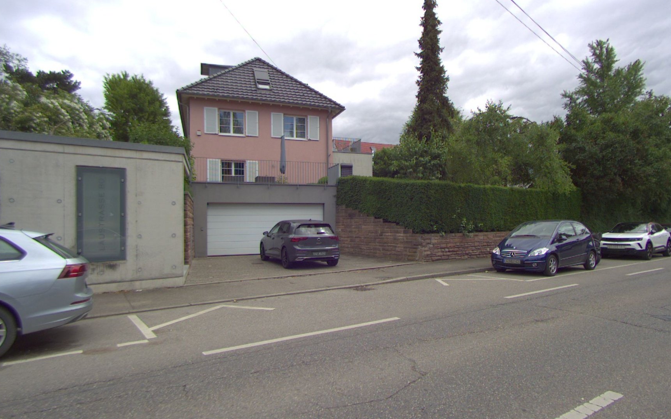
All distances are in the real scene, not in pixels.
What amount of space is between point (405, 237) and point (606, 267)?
6.24 m

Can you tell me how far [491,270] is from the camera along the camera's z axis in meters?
11.5

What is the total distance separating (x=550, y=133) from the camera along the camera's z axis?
705 inches

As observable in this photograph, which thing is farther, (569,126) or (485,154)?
(569,126)

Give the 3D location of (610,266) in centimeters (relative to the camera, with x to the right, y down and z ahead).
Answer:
(875, 174, 1209)

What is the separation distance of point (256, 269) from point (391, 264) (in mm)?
4145

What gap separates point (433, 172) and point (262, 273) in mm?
8065

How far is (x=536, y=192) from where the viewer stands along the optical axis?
57.3 feet

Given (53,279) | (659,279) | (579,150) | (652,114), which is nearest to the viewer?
(53,279)

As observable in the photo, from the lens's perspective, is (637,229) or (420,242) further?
(637,229)

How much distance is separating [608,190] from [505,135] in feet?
26.3

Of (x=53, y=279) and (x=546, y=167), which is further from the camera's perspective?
(x=546, y=167)

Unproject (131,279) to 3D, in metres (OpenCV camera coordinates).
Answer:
(-4.30, 1.41, 8.10)

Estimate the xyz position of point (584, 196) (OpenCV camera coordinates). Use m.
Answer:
(13.24, -0.68, 20.26)

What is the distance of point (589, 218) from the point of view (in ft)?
66.3

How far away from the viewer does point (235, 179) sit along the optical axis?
15789mm

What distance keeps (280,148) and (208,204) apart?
4.84m

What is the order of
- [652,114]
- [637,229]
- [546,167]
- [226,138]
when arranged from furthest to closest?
[652,114]
[226,138]
[546,167]
[637,229]

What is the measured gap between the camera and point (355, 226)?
15.9 m

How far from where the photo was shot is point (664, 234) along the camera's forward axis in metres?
17.2

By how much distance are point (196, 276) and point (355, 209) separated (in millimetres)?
8031

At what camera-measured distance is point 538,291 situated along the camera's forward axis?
7.82m

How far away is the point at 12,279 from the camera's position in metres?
4.24
